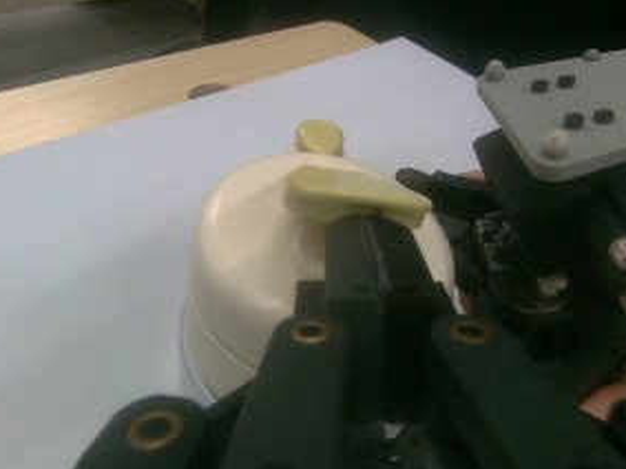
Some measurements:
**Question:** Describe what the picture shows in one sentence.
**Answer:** A black gripper reaches toward a yellowish flat piece on top of a rounded cream-colored container that sits on a white surface, with a wooden edge behind it.

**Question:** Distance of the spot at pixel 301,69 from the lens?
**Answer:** about 443 millimetres

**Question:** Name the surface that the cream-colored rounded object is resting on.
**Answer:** A white sheet or board

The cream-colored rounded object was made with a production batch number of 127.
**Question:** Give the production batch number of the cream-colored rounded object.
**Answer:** 127

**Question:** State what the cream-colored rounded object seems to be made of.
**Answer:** Plastic

